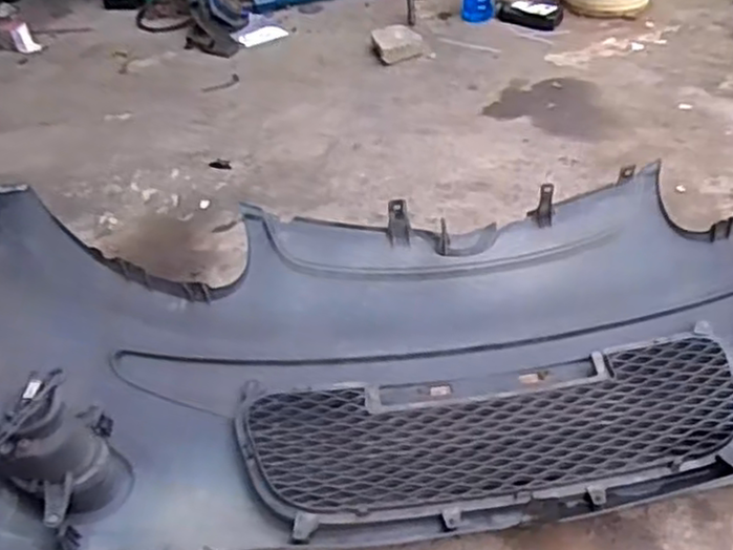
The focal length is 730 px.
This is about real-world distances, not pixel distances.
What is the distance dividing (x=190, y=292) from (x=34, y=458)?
16.29 inches

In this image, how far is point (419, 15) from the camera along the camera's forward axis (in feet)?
9.11

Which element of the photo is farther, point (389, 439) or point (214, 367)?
point (214, 367)

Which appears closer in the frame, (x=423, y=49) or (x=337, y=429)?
(x=337, y=429)

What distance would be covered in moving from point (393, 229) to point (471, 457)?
1.465 feet

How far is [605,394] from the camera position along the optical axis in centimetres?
113.7

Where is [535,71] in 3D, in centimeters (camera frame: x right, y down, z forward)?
(55.7, -65.5, 239.3)

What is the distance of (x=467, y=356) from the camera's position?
128.0 centimetres

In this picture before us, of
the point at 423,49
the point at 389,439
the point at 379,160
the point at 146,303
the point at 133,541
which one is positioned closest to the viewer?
the point at 133,541

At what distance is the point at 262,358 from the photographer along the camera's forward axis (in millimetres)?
1297

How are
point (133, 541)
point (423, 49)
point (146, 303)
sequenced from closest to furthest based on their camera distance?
point (133, 541), point (146, 303), point (423, 49)

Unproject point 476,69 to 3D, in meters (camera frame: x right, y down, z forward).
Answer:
(0.370, -0.664, 2.429)

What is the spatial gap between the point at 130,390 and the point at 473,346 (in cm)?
56.7

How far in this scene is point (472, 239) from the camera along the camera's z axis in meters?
1.34

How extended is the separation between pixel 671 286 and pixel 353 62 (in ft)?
5.25

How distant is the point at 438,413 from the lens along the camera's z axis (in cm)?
115.3

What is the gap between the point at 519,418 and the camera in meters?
1.13

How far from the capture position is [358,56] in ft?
8.54

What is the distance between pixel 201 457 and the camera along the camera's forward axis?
114.3cm

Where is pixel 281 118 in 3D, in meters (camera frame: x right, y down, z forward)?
(-0.242, -0.462, 2.283)

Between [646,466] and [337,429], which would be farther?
[337,429]

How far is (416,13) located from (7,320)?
2105mm

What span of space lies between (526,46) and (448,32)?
11.16 inches
